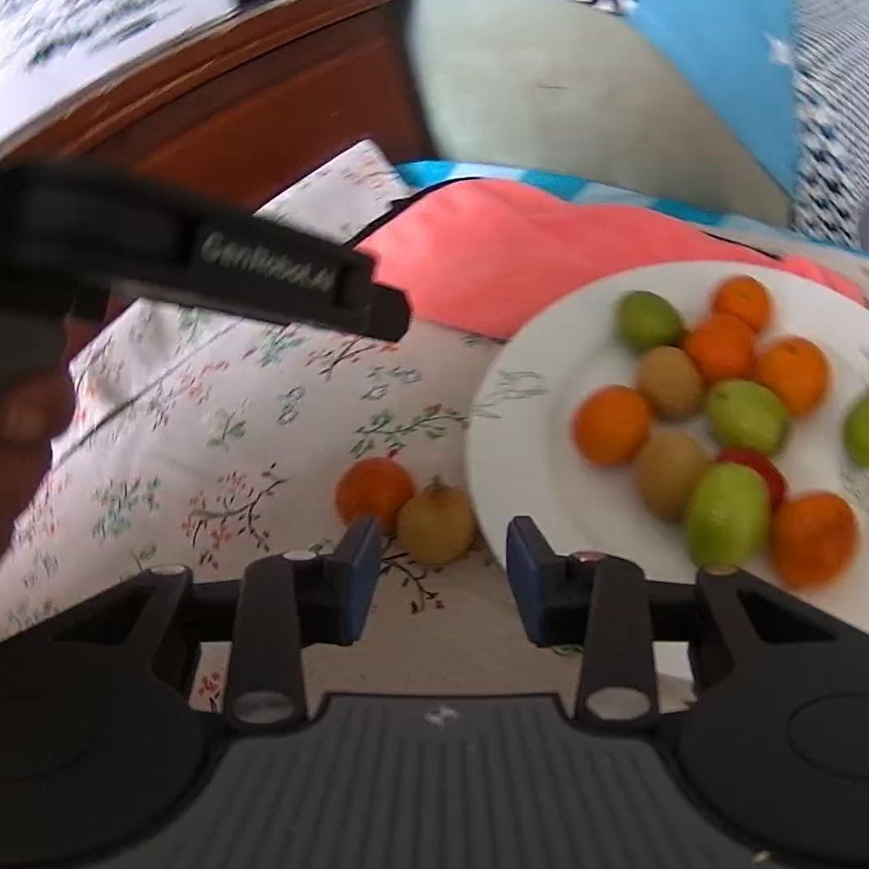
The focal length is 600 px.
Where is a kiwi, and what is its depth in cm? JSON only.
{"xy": [438, 521], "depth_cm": 21.0}
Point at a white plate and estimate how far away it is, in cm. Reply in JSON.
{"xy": [513, 411], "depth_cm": 24.7}
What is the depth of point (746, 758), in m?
0.044
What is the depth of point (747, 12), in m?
0.263
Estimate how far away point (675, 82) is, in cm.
32.2
